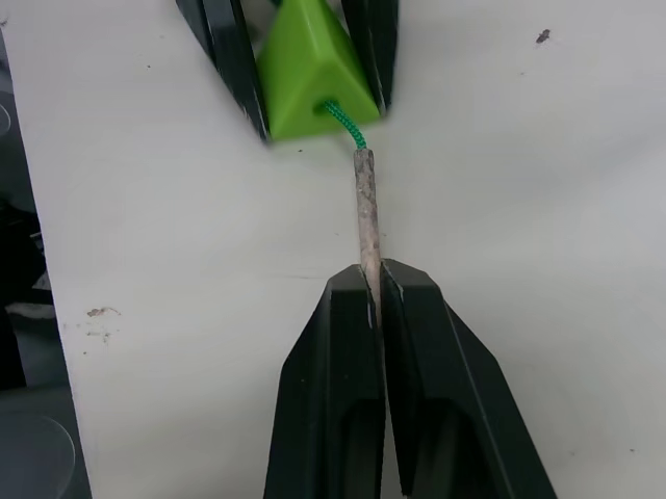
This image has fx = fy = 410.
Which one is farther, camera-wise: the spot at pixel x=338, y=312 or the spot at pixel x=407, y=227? the spot at pixel x=407, y=227
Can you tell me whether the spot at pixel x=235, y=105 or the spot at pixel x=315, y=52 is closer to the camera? the spot at pixel x=315, y=52
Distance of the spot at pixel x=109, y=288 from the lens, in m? 0.107m
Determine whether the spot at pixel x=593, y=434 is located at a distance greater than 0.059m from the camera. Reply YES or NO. YES
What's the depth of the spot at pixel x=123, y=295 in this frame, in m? 0.106m
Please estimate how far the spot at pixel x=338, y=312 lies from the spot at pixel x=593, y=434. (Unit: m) 0.073m
